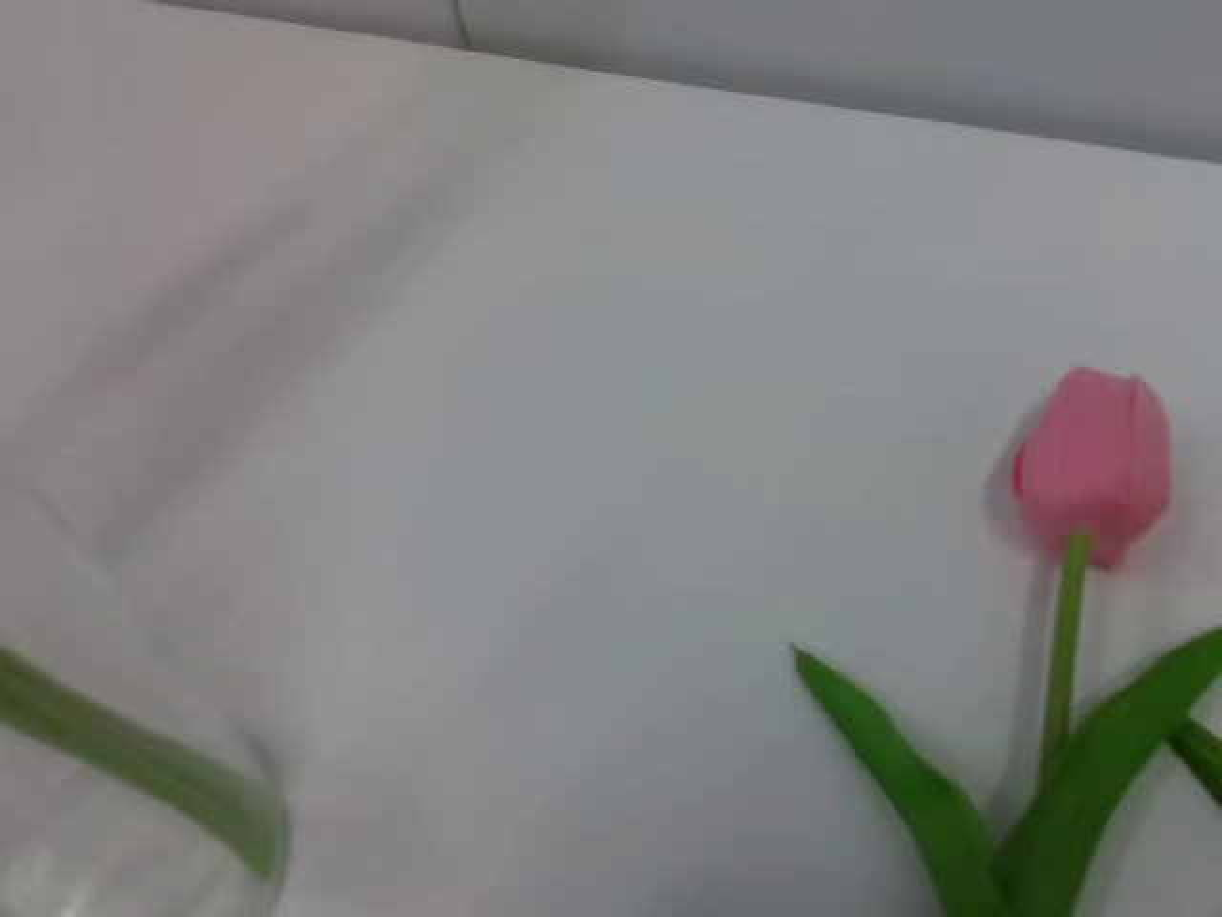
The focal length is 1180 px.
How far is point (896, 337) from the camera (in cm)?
36.9
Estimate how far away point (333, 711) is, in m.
0.335
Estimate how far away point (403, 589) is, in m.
0.353
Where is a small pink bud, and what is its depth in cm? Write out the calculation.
Pixel: (1093, 467)
Opposite edges: (1049, 548), (1149, 386)
Size in pixels = √((1149 − 1049)² + (548 − 386)²) = 190 px
True size ≈ 4.9 cm
Distance = focal length × true size ÷ size in pixels = 1180 × 4.9 ÷ 190 = 30.4 cm
